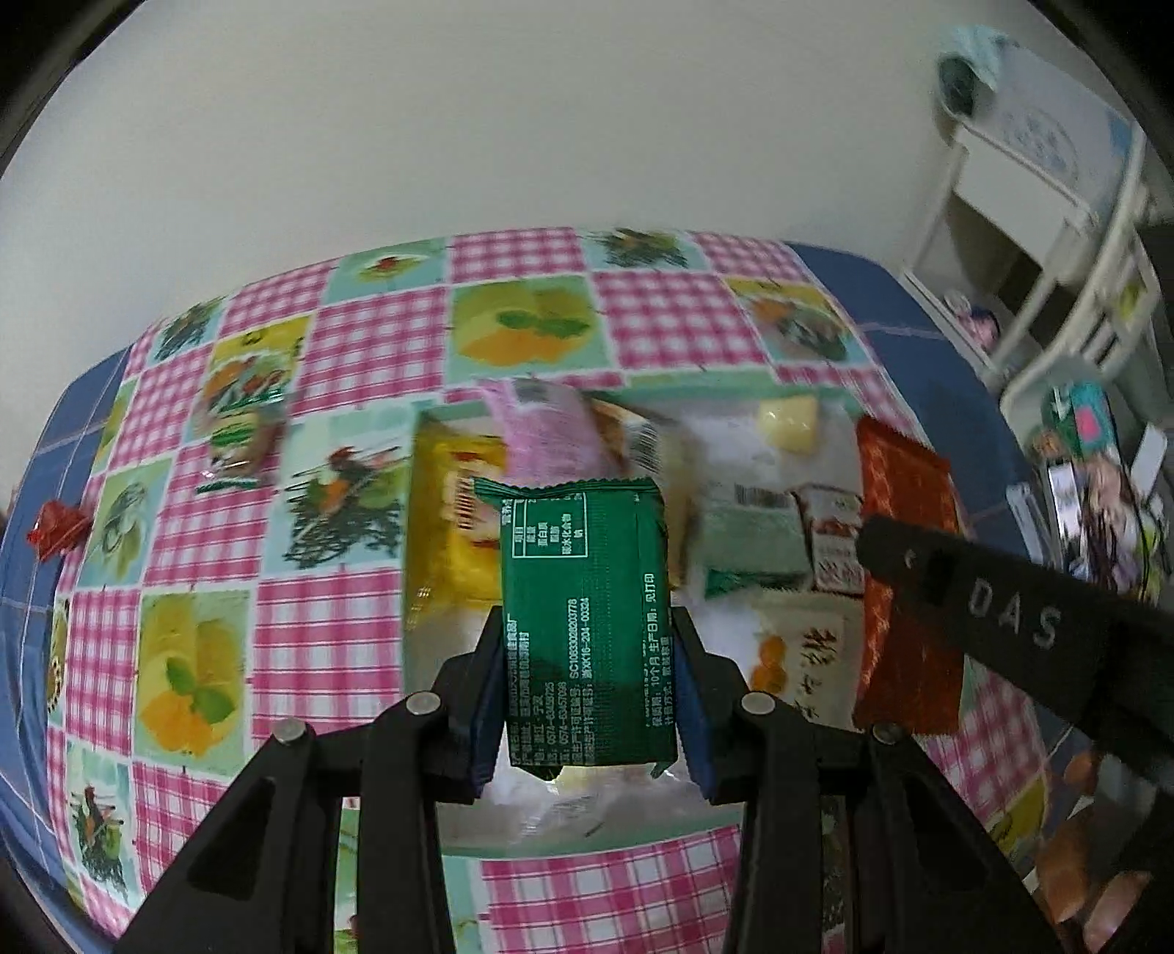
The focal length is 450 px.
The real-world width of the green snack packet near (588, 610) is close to 38 mm.
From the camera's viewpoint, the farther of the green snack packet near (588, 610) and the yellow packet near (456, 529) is the yellow packet.
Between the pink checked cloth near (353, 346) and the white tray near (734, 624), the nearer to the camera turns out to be the white tray.
